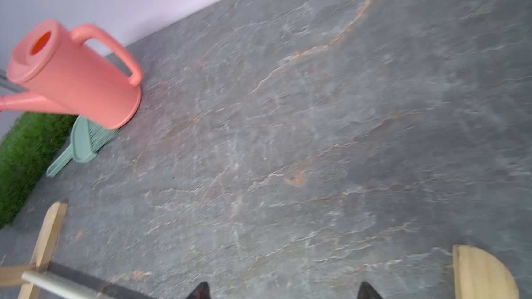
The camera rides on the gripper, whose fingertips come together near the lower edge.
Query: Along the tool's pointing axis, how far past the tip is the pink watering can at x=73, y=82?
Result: The approach depth from the fingertips to the pink watering can at x=73, y=82 is about 24.4 cm.
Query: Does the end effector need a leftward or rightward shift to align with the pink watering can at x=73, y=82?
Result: To bring the tool in line with the pink watering can at x=73, y=82, nudge it left.
